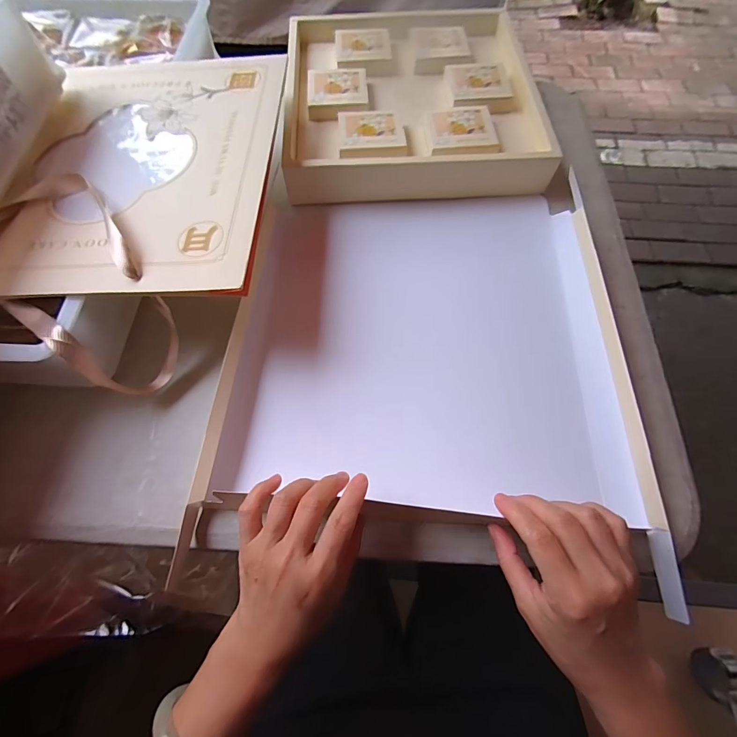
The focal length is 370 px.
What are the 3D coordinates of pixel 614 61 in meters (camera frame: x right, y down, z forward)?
(1.333, -1.665, 2.022)

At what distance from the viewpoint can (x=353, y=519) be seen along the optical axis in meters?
0.262

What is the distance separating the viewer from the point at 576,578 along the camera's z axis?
0.768ft

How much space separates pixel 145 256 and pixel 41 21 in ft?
1.848

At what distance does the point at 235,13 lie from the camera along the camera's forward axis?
1.689 m

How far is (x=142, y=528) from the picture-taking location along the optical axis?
0.347 m

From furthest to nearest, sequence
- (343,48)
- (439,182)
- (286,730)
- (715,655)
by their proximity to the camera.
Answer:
(715,655), (343,48), (439,182), (286,730)

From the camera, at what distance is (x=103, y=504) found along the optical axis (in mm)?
358

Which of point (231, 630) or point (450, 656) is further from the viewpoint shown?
point (450, 656)

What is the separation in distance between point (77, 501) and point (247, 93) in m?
0.487

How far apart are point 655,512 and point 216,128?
586 millimetres

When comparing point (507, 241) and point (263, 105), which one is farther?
point (507, 241)

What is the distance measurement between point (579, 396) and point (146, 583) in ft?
1.581

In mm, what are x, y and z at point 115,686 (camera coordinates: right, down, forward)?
(-407, 511, 600)

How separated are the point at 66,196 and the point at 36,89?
0.458 ft

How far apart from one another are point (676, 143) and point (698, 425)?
1358mm

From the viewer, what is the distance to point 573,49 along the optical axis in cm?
208.4

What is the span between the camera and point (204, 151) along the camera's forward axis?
1.334 feet

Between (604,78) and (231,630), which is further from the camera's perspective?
(604,78)

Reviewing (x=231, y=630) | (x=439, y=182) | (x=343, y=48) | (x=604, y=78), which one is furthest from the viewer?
(x=604, y=78)

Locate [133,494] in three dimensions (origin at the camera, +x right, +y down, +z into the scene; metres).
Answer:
(-0.227, 0.122, 0.361)

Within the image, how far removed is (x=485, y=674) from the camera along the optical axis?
0.405 metres

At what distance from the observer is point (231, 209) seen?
36.5 centimetres
